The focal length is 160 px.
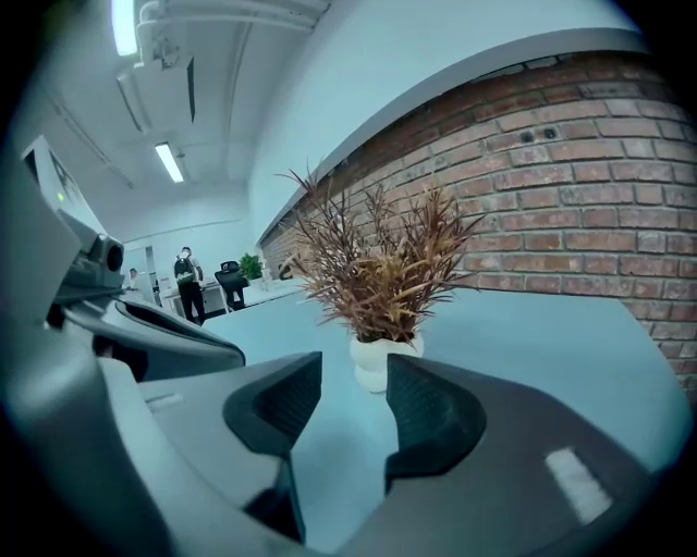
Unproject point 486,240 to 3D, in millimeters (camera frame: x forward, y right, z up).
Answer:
(401, 401, 102)

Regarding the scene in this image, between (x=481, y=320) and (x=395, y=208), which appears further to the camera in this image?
(x=395, y=208)

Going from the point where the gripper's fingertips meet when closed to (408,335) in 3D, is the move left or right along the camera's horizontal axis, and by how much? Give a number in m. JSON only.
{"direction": "right", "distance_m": 0.070}

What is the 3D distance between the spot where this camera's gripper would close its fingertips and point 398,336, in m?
0.082

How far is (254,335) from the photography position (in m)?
0.411

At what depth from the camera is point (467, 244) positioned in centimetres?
44.8

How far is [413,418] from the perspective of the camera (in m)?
0.072

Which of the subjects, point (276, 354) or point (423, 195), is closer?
point (276, 354)

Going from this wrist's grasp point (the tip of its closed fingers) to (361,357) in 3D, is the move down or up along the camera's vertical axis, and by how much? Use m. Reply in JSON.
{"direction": "down", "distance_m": 0.044}

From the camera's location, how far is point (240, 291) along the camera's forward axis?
221.4 centimetres

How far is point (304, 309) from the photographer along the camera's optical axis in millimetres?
572

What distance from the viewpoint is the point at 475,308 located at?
1.118 ft

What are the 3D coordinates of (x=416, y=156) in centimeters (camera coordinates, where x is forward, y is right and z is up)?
(50.1, 24.1, 43.7)

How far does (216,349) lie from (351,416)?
164 mm

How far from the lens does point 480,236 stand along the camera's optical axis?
0.411 meters

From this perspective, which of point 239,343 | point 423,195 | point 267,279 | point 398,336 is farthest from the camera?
point 267,279

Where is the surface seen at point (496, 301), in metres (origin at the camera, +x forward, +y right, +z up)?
(0.340, 0.374, -0.069)

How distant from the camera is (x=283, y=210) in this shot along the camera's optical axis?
1.443m

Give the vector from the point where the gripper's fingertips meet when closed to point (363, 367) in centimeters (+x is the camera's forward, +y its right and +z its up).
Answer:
(7.7, 2.2, -5.9)

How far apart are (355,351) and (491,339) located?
0.787ft

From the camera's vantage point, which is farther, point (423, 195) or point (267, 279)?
point (267, 279)

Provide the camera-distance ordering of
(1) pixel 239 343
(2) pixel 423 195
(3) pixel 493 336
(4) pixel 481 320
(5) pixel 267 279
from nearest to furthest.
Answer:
(3) pixel 493 336 < (4) pixel 481 320 < (1) pixel 239 343 < (2) pixel 423 195 < (5) pixel 267 279

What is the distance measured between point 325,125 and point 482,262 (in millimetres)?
933

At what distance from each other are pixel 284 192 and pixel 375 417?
1.505 meters

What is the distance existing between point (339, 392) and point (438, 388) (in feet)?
0.612

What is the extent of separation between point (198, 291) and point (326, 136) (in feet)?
10.309

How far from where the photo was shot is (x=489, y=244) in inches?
15.56
